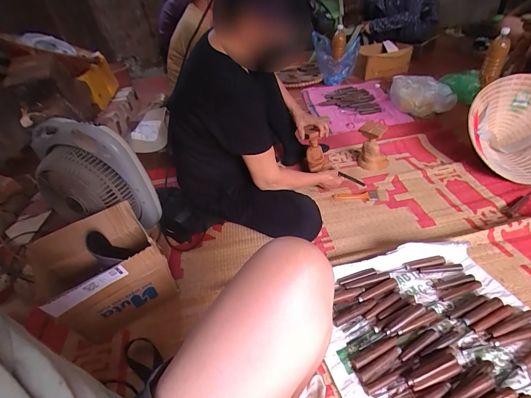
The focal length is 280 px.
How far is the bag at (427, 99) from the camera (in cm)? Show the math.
Opposite edges: (389, 96), (457, 96)
Actual span ≈ 35.7 cm
Apparent span = 457 − 389 = 68 px
Distance from the camera = focal length × actual span / apparent span = 280 × 35.7 / 68 = 147.0 cm
